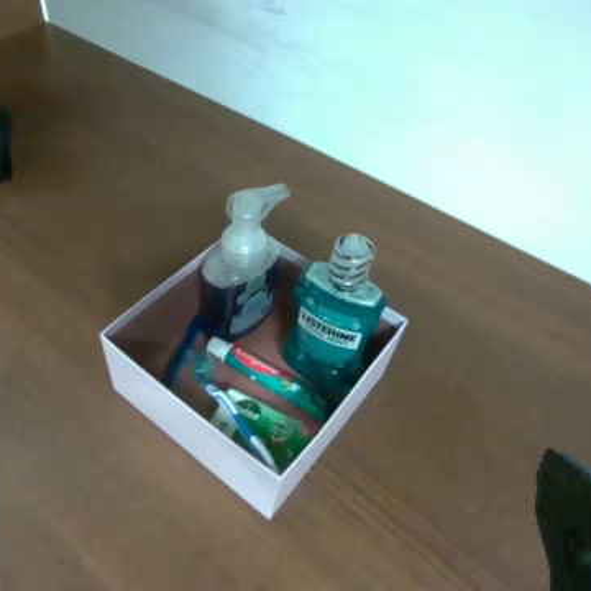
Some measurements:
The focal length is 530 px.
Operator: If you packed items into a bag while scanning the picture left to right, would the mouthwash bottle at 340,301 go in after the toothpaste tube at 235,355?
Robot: Yes.
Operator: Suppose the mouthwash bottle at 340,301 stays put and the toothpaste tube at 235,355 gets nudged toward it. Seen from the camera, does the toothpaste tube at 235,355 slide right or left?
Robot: Right.
